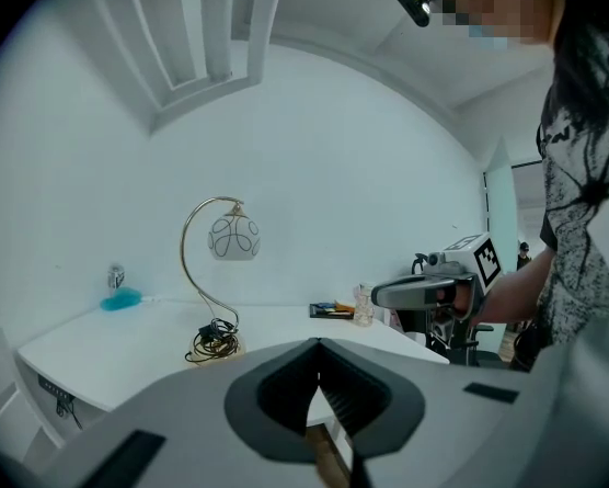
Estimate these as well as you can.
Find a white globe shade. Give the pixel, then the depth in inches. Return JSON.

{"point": [233, 238], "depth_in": 14.2}

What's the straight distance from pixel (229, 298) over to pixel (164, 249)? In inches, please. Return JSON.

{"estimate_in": 15.4}

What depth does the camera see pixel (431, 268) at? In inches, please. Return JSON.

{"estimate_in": 8.7}

